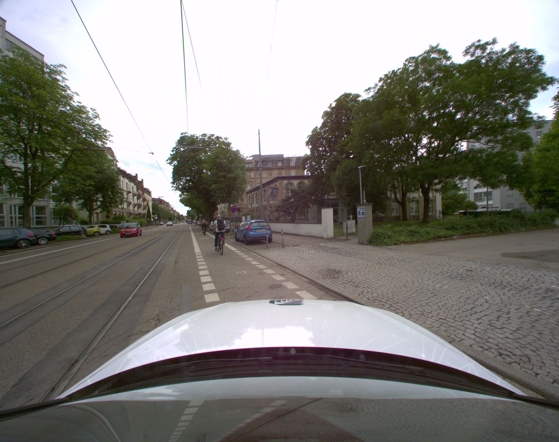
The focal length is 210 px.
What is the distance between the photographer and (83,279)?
5.58 meters

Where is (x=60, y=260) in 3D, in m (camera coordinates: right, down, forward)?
(-9.24, 1.66, 8.68)

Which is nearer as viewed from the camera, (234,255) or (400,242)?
(234,255)

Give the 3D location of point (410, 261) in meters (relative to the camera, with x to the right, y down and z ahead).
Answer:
(3.92, 1.28, 6.46)

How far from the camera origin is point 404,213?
27.4 metres

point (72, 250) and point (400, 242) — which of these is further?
point (72, 250)

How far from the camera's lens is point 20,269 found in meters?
6.99

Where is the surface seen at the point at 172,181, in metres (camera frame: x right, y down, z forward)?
(-20.29, -6.88, 38.15)

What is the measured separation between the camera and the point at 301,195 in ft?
87.3

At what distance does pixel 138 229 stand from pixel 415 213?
127 feet

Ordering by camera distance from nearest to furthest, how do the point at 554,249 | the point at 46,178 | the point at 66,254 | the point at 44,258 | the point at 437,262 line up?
the point at 437,262, the point at 554,249, the point at 44,258, the point at 66,254, the point at 46,178

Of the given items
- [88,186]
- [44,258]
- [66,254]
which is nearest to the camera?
[44,258]

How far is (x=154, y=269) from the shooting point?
21.2 feet

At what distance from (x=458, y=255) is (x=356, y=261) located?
3248 millimetres

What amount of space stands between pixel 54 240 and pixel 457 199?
61846 mm

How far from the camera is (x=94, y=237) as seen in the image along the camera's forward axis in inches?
932

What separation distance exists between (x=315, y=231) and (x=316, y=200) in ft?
43.1

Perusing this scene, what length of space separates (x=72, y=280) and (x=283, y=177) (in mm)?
30111

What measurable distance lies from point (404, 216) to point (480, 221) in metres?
14.7

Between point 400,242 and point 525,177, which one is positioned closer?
point 400,242

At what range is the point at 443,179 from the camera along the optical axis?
14.0 meters

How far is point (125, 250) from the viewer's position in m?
11.2

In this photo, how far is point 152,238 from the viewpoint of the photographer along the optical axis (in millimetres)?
18758
